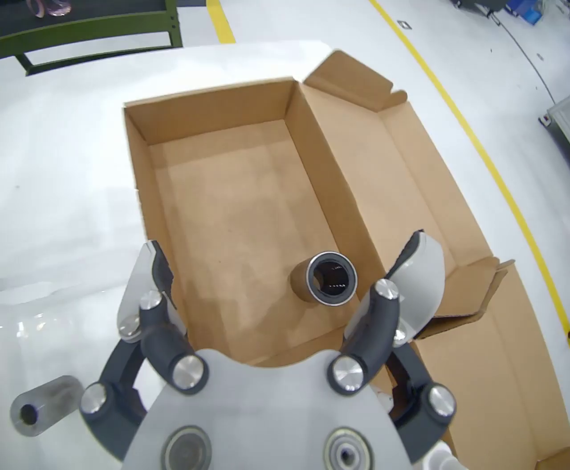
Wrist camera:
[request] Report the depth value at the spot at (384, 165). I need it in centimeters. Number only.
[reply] 30.5
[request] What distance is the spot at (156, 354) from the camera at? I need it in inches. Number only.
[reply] 2.6
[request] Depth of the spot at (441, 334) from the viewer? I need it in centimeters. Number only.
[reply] 21.9
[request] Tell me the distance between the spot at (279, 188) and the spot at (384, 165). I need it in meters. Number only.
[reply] 0.159
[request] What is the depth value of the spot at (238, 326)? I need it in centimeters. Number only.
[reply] 24.2
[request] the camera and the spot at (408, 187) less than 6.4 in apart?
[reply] No.
